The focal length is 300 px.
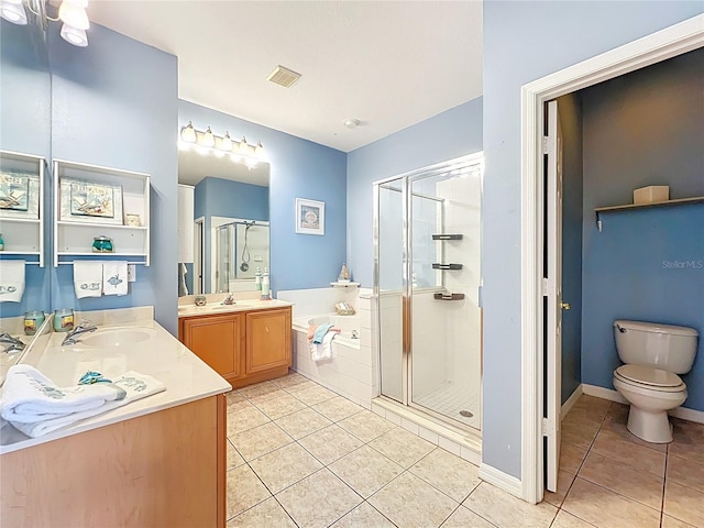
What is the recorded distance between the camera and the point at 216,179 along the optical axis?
117 inches

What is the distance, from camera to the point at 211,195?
294 centimetres

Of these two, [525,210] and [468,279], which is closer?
[525,210]

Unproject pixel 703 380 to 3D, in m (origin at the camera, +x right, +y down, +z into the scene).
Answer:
(2.59, 0.86, 2.20)

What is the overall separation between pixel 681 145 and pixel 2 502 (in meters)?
4.03

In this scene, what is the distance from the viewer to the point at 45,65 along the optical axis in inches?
66.0

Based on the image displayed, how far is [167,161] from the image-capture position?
2.20 m

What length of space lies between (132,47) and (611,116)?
3841 millimetres

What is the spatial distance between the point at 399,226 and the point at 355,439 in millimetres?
1729

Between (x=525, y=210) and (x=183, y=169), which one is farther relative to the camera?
(x=183, y=169)

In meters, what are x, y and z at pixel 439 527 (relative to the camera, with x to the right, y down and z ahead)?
(0.40, 1.20, 1.36)

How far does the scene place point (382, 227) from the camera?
2852 millimetres

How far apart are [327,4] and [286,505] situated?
272 centimetres

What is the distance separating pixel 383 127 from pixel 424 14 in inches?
59.2

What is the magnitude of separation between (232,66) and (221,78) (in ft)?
0.68

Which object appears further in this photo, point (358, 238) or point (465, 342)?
point (358, 238)

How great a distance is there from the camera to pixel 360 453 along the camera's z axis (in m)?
1.89

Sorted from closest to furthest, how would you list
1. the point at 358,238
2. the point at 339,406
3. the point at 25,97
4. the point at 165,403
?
the point at 165,403, the point at 25,97, the point at 339,406, the point at 358,238

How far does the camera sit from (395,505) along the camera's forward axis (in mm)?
1483

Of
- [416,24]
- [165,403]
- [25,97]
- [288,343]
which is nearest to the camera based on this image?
[165,403]

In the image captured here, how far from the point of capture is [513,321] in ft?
5.08

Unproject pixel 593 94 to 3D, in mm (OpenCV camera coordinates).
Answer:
(2188, -1540, 2705)

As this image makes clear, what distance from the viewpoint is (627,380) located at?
2.04 m
